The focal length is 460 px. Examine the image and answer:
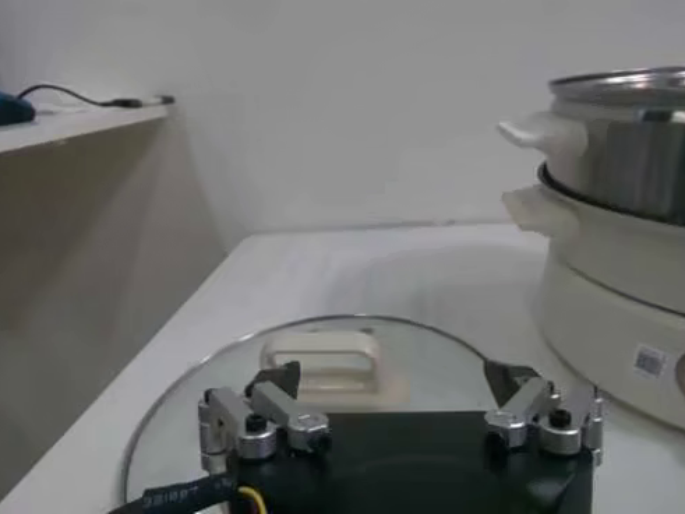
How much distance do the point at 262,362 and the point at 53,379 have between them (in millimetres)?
838

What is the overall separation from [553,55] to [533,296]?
345 mm

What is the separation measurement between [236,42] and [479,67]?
0.341 m

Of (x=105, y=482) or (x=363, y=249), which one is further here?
(x=363, y=249)

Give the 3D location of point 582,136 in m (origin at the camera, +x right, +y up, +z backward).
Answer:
(0.155, 0.078, -0.286)

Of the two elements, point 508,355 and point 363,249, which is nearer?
point 508,355

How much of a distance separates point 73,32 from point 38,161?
213 millimetres

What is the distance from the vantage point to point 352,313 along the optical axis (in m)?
0.491

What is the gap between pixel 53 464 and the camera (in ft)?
1.116

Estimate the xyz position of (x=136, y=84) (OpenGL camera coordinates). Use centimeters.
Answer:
(-30.5, 25.5, -69.8)

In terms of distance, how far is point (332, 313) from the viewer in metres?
0.496

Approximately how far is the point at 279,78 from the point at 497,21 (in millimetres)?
308

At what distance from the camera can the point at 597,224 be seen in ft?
0.945

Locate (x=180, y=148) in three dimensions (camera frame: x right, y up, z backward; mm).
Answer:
(-249, 167, -726)

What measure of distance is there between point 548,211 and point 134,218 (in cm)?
67.7

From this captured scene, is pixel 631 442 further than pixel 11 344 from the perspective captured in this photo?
No

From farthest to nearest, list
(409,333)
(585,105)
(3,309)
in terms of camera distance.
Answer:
(3,309)
(409,333)
(585,105)

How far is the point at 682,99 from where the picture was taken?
0.739ft

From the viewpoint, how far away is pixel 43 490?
0.319 m

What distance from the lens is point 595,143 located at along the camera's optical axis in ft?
0.916

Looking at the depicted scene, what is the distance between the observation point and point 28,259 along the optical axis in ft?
2.762

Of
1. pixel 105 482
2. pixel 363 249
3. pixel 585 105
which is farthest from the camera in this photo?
pixel 363 249

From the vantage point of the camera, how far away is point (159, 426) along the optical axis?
0.359 meters
